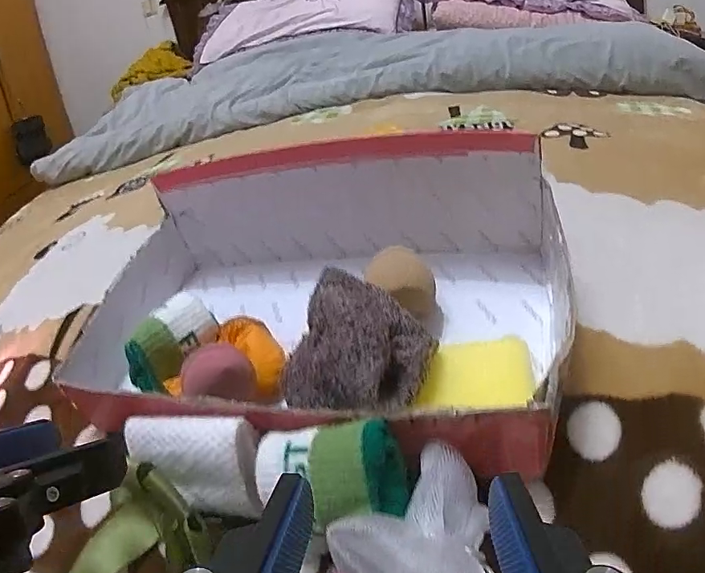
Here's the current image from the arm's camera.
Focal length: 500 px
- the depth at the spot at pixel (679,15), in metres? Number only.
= 1.435
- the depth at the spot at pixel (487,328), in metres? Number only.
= 0.263
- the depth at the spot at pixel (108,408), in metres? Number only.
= 0.251
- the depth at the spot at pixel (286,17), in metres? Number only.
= 1.415
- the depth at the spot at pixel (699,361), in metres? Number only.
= 0.221
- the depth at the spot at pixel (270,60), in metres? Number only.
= 1.198
